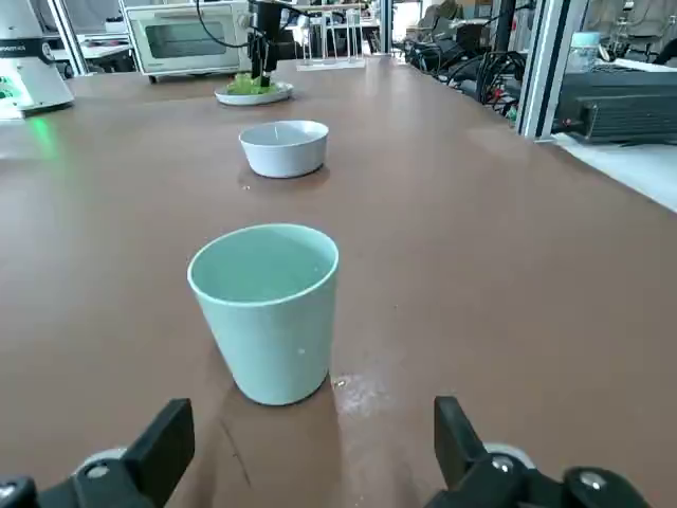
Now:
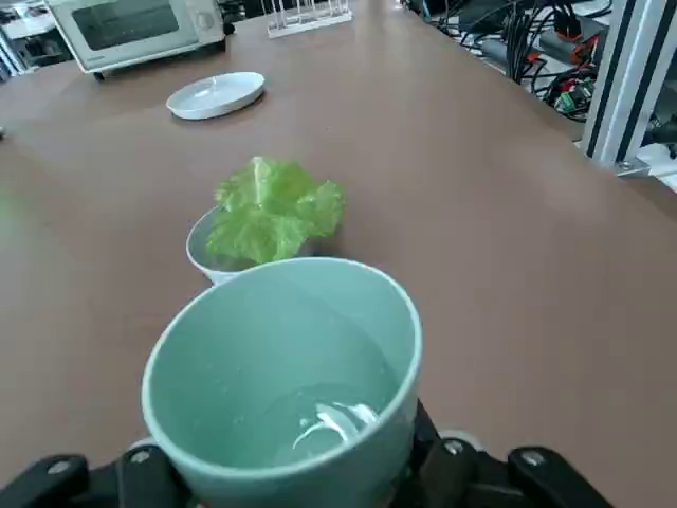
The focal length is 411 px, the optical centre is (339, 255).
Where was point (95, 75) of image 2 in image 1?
[150, 79]
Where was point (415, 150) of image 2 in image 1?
[400, 128]
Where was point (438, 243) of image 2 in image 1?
[407, 164]
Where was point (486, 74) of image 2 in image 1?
[460, 99]
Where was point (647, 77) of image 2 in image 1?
[550, 76]
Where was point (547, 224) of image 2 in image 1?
[482, 160]
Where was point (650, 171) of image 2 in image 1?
[556, 143]
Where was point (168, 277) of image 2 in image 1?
[215, 169]
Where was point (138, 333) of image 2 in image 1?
[193, 188]
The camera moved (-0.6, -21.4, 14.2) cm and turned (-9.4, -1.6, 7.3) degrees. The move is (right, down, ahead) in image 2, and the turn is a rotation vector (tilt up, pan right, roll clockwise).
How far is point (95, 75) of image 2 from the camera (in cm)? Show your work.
In image 1: (150, 79)
Lens distortion: small
With the camera's turn undone = (150, 79) rotated by (9.4, 1.6, -7.3) degrees = (122, 23)
Disparity in y = 23 - 75 = -52 px
Pixels from centre = 23 - 255 = -232 px
Depth = (focal length × move down - pixels from centre × move ahead) / disparity = (411 × (-21.4) - (-232) × 14.2) / (-52) = (-8795.4 - (-3294.4)) / (-52) = -5501 / (-52) = 105.8 cm
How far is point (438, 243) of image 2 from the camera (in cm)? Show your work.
In image 1: (407, 164)
Lens distortion: small
With the camera's turn undone = (407, 164) rotated by (9.4, 1.6, -7.3) degrees = (406, 80)
Disparity in y = 80 - 243 = -163 px
Pixels from centre = 80 - 255 = -175 px
Depth = (focal length × move down - pixels from centre × move ahead) / disparity = (411 × (-21.4) - (-175) × 14.2) / (-163) = (-8795.4 - (-2485)) / (-163) = -6310.4 / (-163) = 38.7 cm
